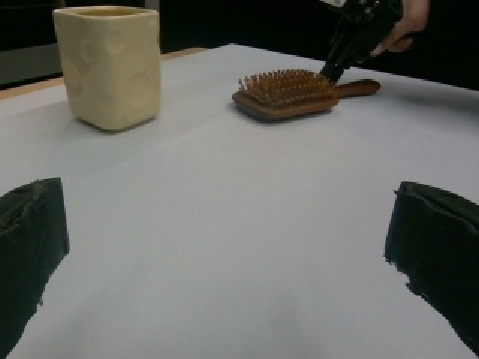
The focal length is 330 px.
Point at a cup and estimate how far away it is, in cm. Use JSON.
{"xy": [107, 33], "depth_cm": 28.2}
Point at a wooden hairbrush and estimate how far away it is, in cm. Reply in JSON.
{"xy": [280, 93], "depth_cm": 37.2}
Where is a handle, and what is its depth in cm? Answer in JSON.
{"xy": [362, 87], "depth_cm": 46.2}
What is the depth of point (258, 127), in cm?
36.5
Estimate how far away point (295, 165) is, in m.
0.299
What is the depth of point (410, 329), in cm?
16.5
